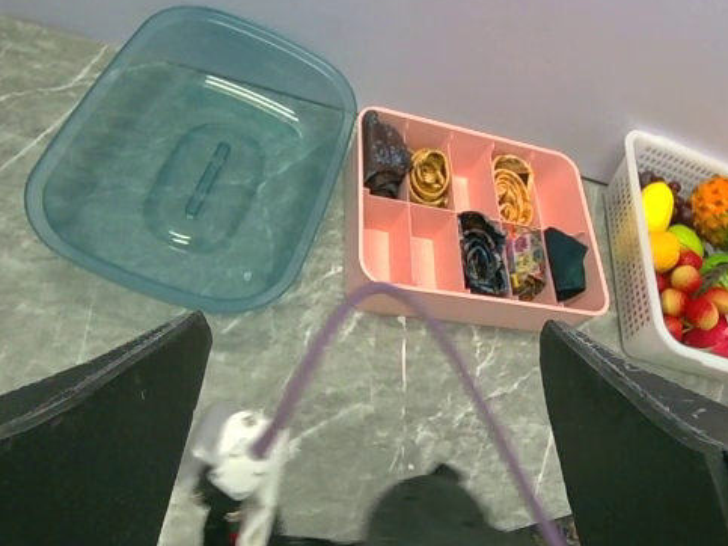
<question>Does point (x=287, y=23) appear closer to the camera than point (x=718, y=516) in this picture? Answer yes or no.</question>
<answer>no</answer>
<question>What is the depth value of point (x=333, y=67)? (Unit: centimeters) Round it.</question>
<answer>70 centimetres</answer>
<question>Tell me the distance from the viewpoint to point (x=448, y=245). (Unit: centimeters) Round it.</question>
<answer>67 centimetres</answer>
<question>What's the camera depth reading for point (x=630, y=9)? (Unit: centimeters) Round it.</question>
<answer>63 centimetres</answer>
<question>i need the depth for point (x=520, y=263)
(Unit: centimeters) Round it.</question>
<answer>66 centimetres</answer>
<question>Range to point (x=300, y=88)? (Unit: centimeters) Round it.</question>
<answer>72 centimetres</answer>
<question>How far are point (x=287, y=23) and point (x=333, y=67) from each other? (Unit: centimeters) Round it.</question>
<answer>7 centimetres</answer>
